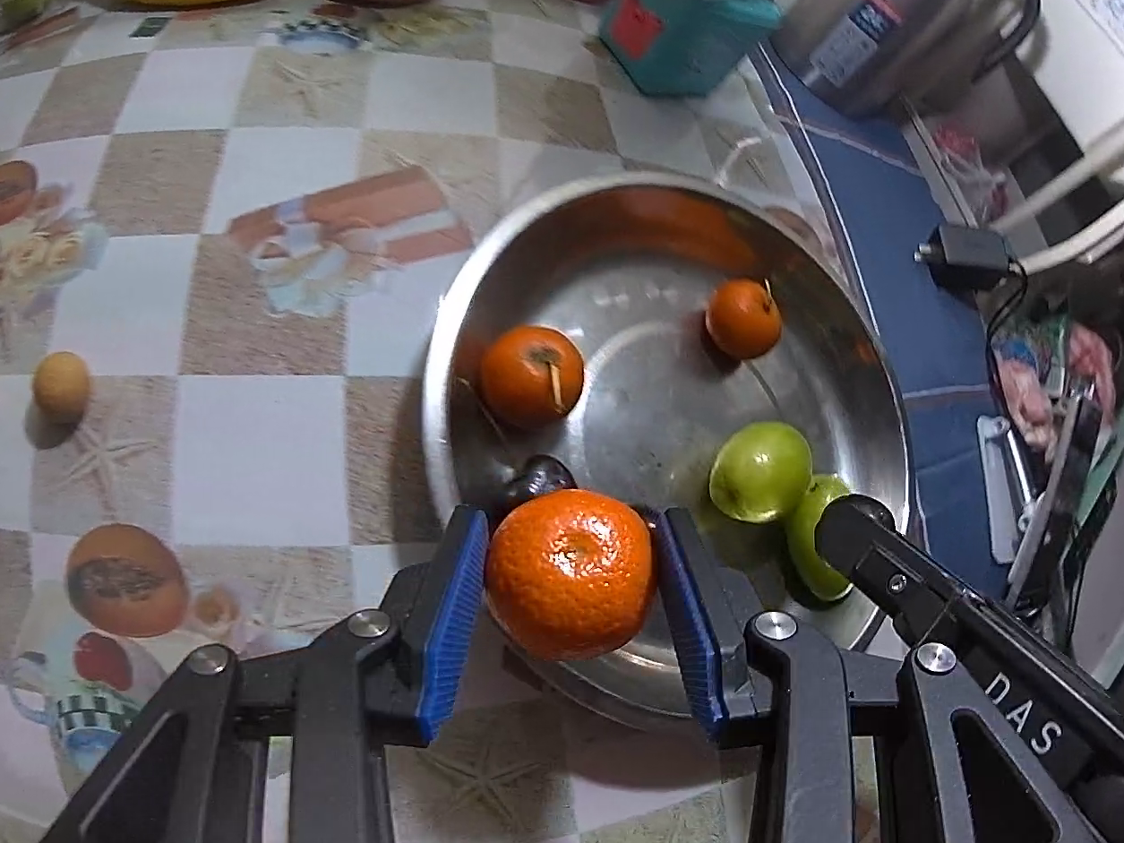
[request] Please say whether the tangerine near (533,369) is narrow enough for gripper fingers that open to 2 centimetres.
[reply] no
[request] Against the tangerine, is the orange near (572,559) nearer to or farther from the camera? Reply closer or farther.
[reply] closer
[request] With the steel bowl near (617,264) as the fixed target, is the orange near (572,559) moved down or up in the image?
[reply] up
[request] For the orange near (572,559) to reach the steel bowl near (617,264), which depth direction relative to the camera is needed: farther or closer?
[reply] farther
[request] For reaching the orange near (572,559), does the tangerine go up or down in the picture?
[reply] down
